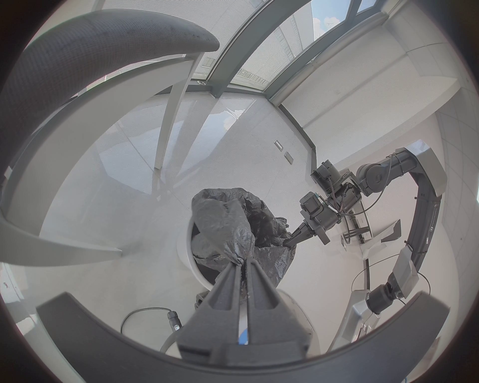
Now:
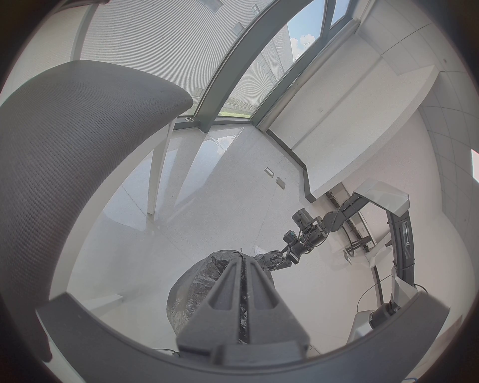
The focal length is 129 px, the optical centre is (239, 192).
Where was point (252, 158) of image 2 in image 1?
[262, 130]
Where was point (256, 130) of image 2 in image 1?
[269, 103]
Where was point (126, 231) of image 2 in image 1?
[131, 184]
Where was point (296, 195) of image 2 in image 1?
[302, 172]
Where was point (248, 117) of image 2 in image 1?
[261, 89]
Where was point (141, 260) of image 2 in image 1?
[145, 214]
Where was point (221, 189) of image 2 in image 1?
[230, 154]
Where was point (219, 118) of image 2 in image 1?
[231, 85]
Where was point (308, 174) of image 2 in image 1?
[316, 154]
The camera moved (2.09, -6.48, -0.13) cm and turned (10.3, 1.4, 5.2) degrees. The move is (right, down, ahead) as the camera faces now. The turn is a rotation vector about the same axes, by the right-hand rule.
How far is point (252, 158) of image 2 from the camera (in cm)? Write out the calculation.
In image 1: (262, 130)
Lens distortion: small
Corrected for the turn = (262, 130) rotated by (-10.3, -1.4, -5.2) degrees = (253, 155)
Disparity in y = 155 - 158 = -3 px, too small to triangulate
Depth ~ 122.8 cm
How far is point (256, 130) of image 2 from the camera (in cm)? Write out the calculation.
In image 1: (269, 103)
Lens distortion: too large to triangulate
Depth ~ 203.5 cm
